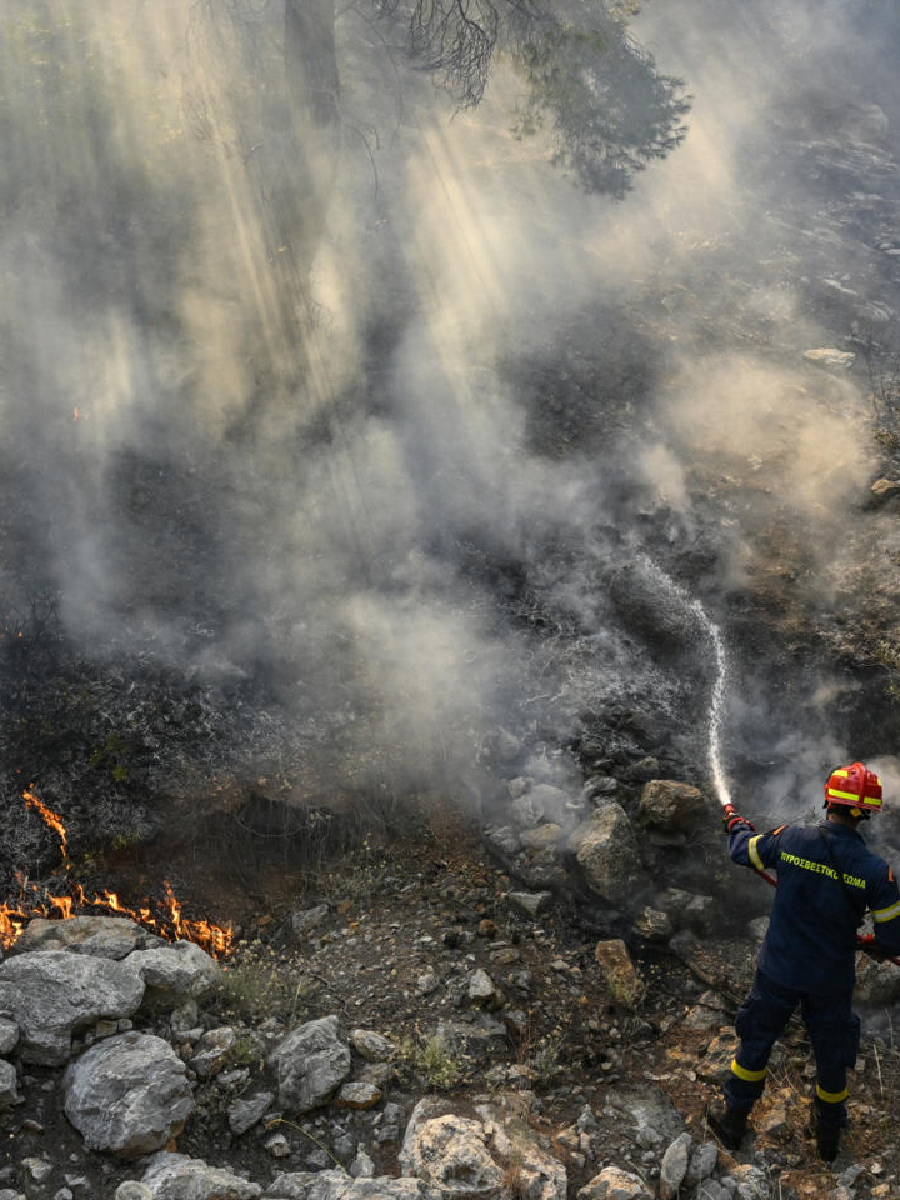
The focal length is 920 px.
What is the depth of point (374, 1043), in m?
4.305
